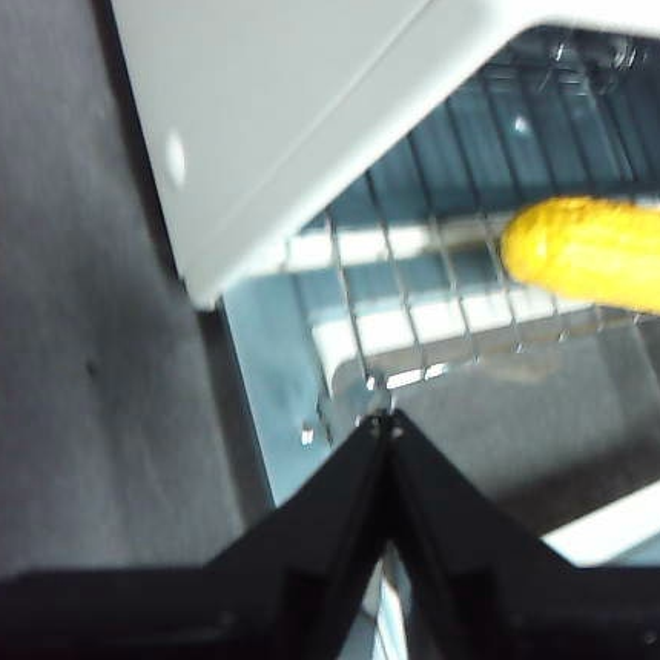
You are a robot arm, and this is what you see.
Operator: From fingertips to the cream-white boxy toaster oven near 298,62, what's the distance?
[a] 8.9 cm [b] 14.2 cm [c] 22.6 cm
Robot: [a]
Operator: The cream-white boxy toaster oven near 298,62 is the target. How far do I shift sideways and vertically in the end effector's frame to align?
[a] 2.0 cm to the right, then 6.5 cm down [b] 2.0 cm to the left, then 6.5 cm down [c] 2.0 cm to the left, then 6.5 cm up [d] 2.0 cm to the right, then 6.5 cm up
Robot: [c]
